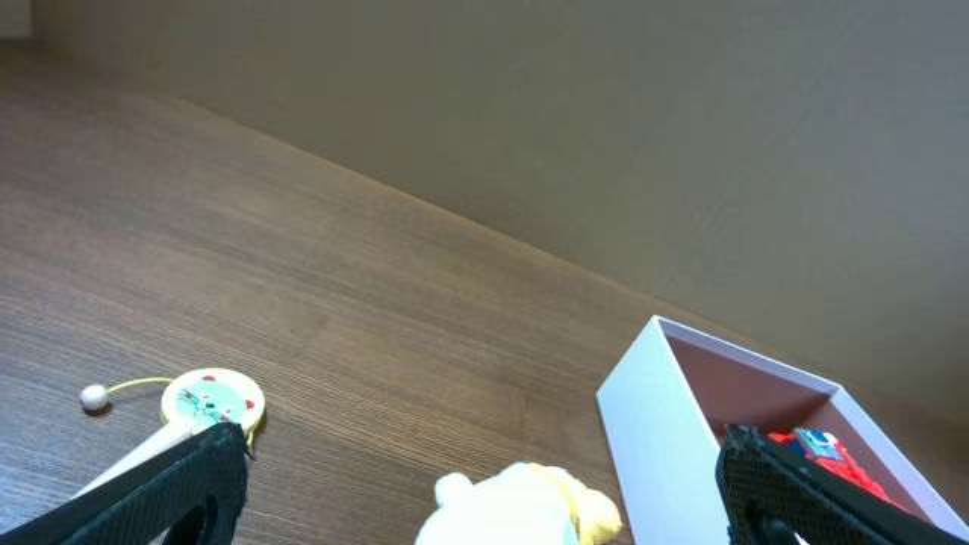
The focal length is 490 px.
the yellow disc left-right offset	Left: 14.7 cm
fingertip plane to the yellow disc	13.8 cm
